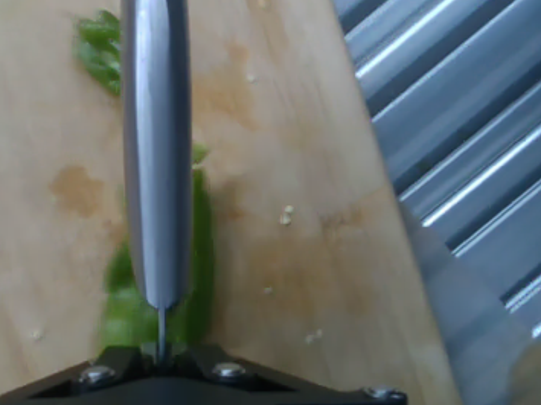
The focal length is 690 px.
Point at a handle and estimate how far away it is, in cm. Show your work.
Location: (157, 96)
Edge pixels: (124, 120), (190, 118)
Size in the image = sqrt((190 - 124)^2 + (120 - 118)^2) = 66 px
True size: about 1.4 cm
Depth = focal length * true size / size in the image = 690 * 1.4 / 66 = 14.6 cm
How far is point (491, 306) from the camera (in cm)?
35.0
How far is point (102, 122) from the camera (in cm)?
32.7
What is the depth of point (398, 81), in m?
0.345
